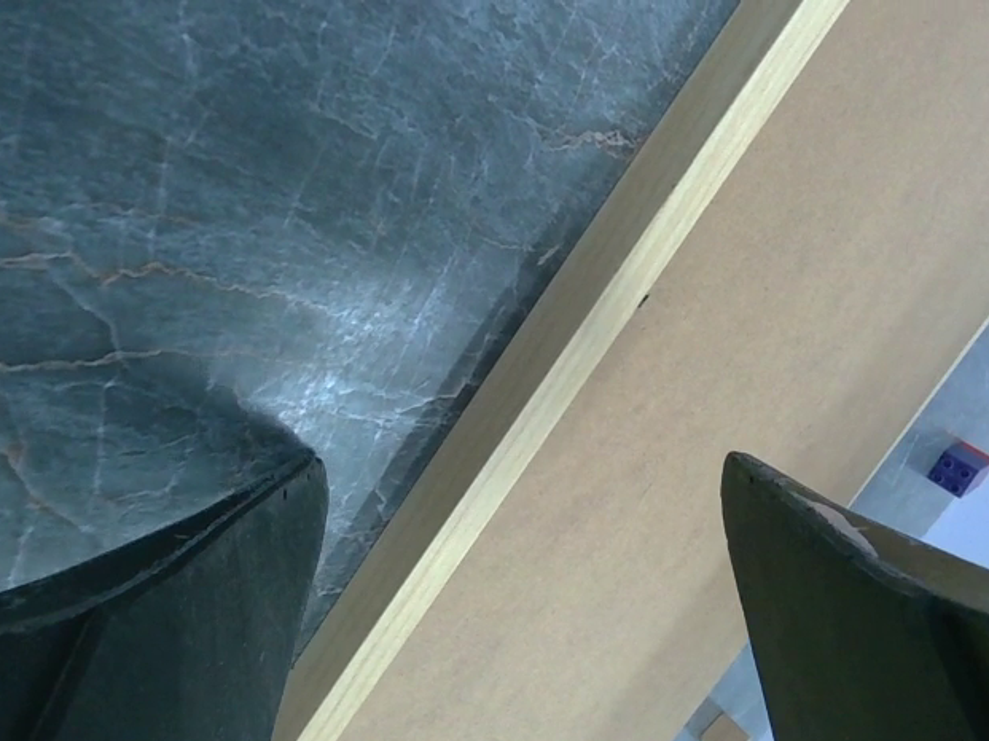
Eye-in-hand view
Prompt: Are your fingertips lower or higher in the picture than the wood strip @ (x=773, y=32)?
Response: Lower

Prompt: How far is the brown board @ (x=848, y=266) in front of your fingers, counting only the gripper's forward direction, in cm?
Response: 11.2 cm

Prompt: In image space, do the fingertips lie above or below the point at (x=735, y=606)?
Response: Above

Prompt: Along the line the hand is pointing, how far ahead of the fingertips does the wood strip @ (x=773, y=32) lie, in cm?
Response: 7.7 cm

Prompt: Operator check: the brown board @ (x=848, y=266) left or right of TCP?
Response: Right

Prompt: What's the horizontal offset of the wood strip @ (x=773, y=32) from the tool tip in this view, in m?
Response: Right by 0.057 m

